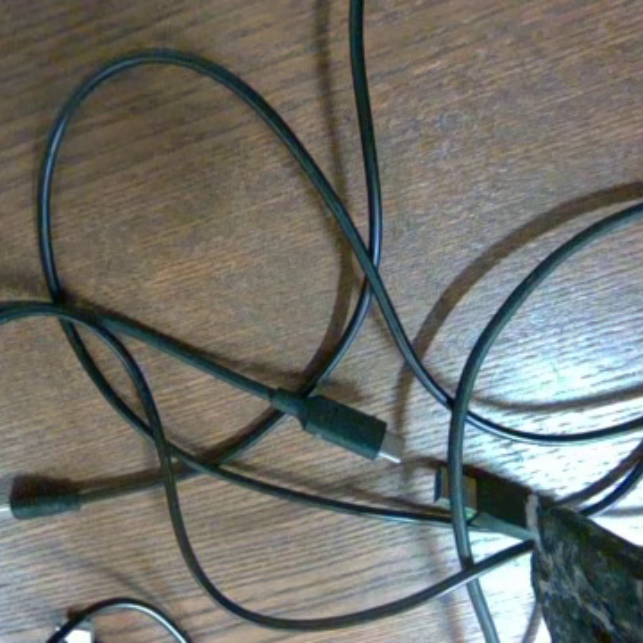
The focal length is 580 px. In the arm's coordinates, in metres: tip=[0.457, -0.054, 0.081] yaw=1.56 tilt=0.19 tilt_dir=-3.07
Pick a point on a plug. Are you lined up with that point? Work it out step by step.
Plug: at (347, 427)
Where the gripper would land: (266, 363)
Error right in the picture ≈ 0.024 m
Error up in the picture ≈ -0.016 m
Picture right, in the arm's axes = (cos(yaw), sin(yaw)) = (cos(1.56), sin(1.56)) = (0.011, 1.000)
Picture up, in the arm's axes = (-sin(yaw), cos(yaw)) = (-1.000, 0.011)
Move = error right * picture right + error up * picture up = 0.024 * (0.011, 1.000) + (-0.016) * (-1.000, 0.011) = (0.016, 0.024) m
New position = tip + move = (0.457, -0.054) + (0.016, 0.024) = (0.473, -0.030) m
Length of the move = sqrt(0.016^2 + 0.024^2) = 0.029 m
Lined up (within 0.02 m)? 0.029 >= 0.02, so no
